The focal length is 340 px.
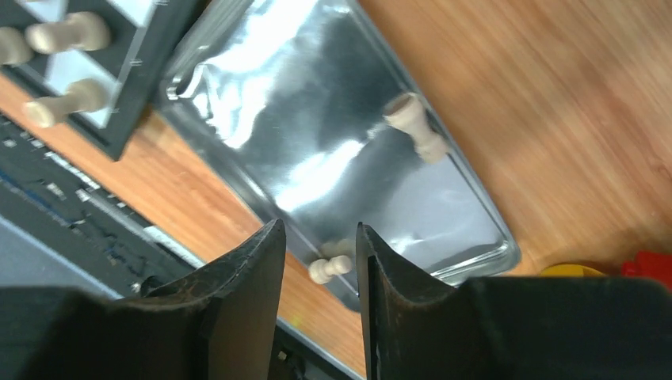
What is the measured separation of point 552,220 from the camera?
17.5 centimetres

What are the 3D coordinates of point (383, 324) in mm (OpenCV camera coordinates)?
(11, 28, 70)

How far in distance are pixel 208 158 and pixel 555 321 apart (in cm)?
19.5

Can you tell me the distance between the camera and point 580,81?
5.46 inches

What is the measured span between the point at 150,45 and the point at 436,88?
0.133m

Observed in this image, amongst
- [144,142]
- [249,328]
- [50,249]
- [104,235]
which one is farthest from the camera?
[50,249]

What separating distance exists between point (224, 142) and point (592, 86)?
0.181 metres

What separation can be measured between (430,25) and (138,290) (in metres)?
0.312

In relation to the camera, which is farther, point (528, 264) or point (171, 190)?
point (171, 190)

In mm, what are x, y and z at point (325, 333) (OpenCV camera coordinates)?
(-6, 120, 279)

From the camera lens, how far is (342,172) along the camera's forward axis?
0.189 m

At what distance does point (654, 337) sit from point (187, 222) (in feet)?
0.841

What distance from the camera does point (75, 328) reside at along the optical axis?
34mm

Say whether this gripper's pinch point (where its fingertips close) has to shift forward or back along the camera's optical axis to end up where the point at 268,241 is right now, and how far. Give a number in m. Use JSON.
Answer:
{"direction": "back", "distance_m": 0.032}

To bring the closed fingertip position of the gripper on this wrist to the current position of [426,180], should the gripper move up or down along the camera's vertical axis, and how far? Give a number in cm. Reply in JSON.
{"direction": "up", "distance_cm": 2.2}

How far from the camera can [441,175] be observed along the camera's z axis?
0.572 feet

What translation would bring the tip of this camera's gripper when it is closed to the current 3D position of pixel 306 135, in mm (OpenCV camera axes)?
(-8, -46, 33)

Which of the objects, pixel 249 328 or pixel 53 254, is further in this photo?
pixel 53 254

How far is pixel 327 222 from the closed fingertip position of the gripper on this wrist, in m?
0.063

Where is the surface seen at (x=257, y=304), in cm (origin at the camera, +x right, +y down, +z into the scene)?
(-2.2, 3.3, 9.8)

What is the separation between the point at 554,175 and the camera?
16.2 centimetres

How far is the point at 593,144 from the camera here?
0.493 ft

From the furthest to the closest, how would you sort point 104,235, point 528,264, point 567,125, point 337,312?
point 104,235 → point 337,312 → point 528,264 → point 567,125

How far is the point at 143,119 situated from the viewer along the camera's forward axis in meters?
0.207

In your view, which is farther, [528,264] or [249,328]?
[528,264]

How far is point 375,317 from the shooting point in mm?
85

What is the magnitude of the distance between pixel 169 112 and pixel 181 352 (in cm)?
16.6
